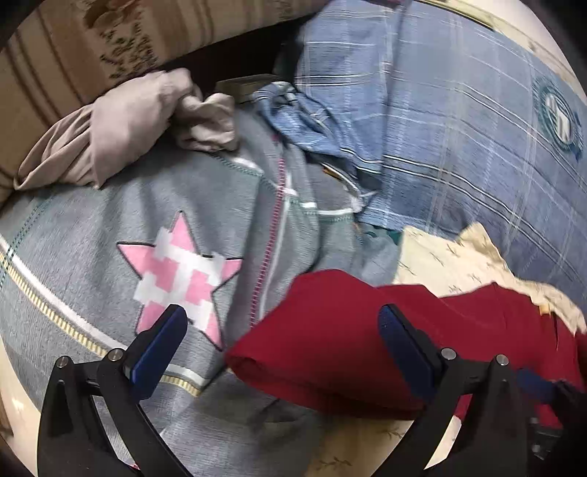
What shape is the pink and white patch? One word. Star
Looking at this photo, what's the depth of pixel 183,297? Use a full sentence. From the viewpoint of this photo, pixel 183,297 is 5.7 inches away.
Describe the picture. A black gripper with blue fingertips reaches toward a dark red cloth among piled fabrics, including a grey one with a pink and white star and a blue checked one.
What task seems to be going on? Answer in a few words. Picking up cloth items
